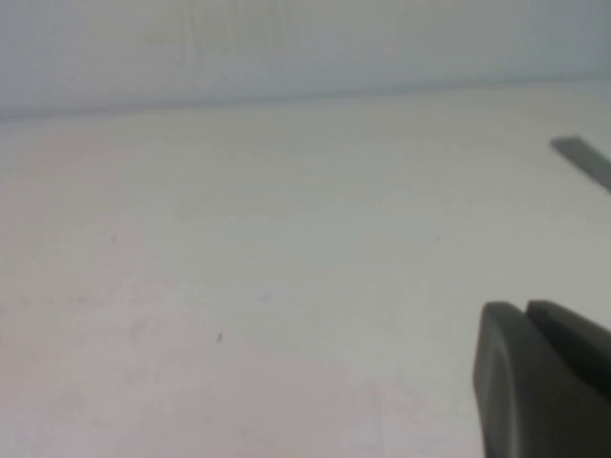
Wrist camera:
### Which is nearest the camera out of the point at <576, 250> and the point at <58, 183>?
point at <576, 250>

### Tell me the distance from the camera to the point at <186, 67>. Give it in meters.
0.683

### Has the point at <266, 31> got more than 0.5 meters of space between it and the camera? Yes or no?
Yes

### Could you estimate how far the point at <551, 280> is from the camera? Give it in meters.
0.412

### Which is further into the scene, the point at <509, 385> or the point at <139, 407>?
point at <139, 407>

